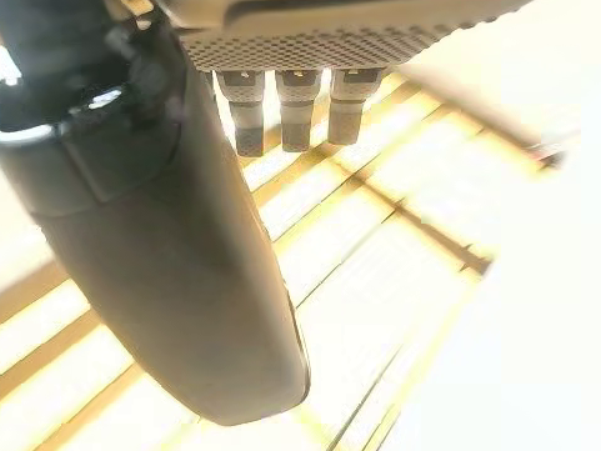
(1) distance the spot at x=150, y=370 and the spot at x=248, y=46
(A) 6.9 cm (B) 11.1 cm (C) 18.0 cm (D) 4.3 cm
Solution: A
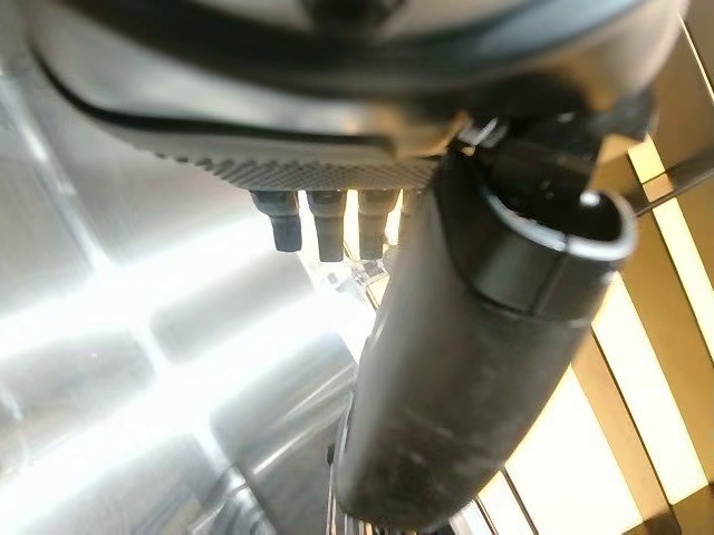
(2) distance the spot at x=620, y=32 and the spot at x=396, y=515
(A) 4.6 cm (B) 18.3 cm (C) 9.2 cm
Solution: C
